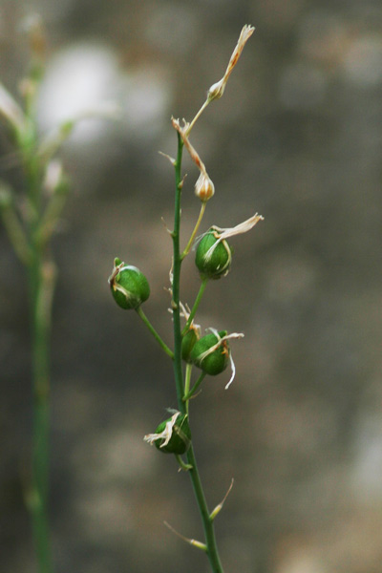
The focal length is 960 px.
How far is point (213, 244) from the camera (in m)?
0.17
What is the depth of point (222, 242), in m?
0.17
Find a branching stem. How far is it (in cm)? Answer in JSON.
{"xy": [155, 332], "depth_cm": 16.5}
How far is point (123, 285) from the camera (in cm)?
17.3
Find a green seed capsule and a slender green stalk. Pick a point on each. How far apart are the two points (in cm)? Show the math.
Green seed capsule: at (128, 286), depth ≈ 17.3 cm
Slender green stalk: at (177, 280), depth ≈ 16.8 cm
Gap across the image ≈ 0.9 cm
Depth gap = 17.3 - 16.8 = 0.5 cm
Total distance = √(gap across the image² + depth gap²) = √(0.9² + 0.5²) = 1.0 cm
